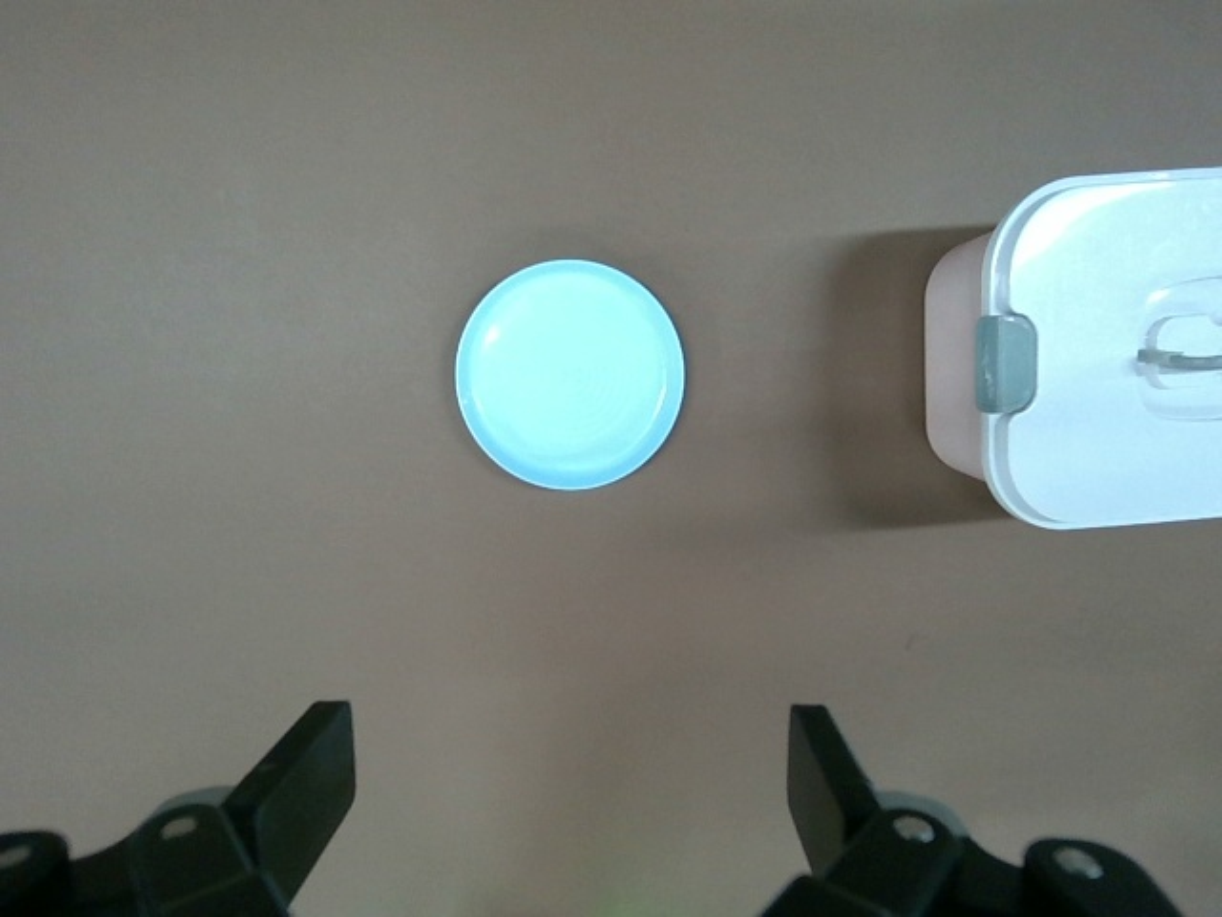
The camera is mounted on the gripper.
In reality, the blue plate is 19 cm wide.
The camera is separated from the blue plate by 61 cm.
